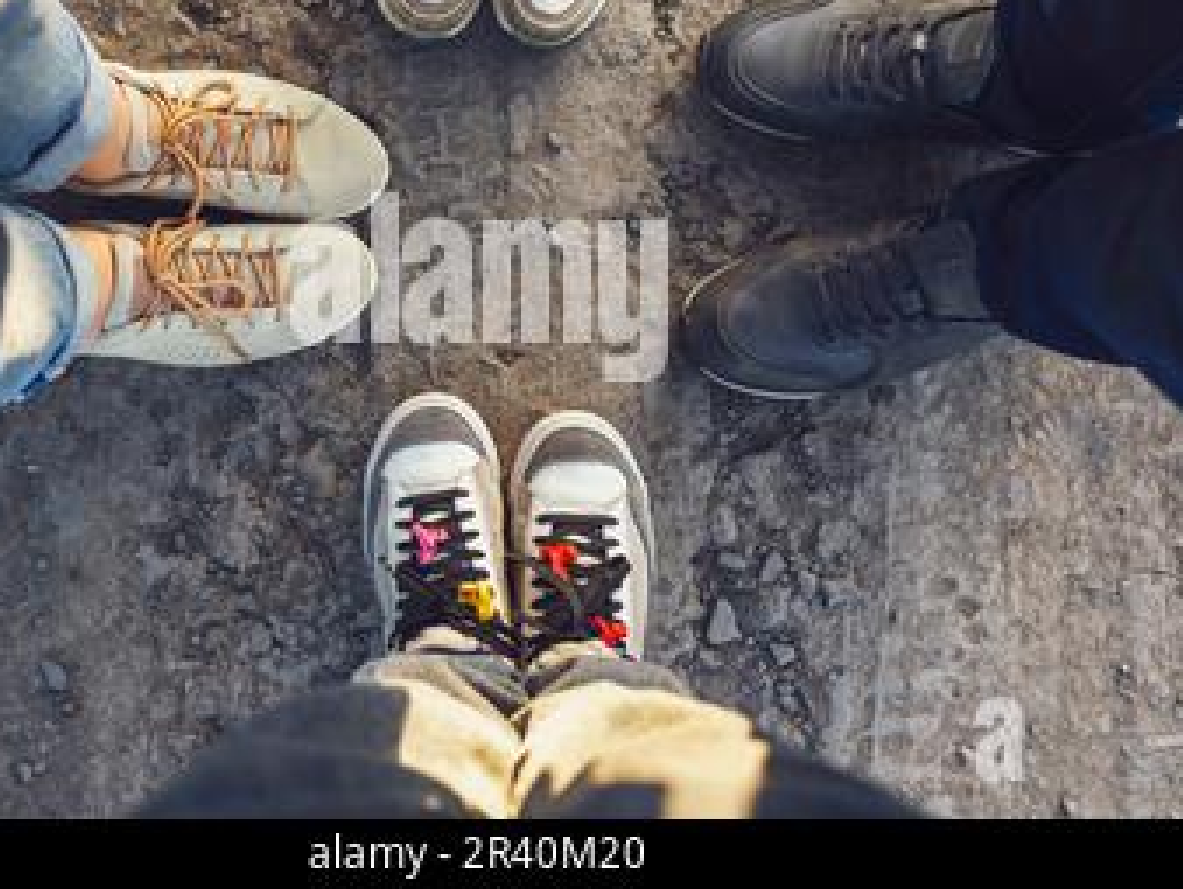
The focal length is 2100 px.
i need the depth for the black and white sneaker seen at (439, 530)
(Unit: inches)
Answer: approximately 59.0 inches
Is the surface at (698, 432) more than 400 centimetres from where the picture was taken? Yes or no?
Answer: no
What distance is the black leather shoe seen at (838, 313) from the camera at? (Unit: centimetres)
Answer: approximately 147.9 centimetres
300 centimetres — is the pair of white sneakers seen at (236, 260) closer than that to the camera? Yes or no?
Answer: yes
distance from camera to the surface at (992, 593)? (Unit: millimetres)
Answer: approximately 1570 millimetres
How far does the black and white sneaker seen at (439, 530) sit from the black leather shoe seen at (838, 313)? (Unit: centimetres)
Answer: approximately 32.2 centimetres
